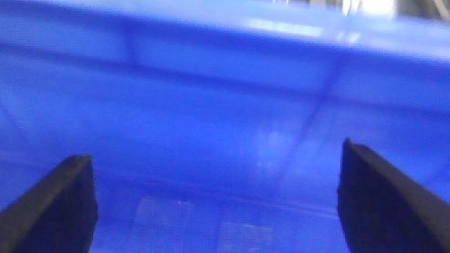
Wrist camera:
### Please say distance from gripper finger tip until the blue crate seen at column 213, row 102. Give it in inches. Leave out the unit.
2.5

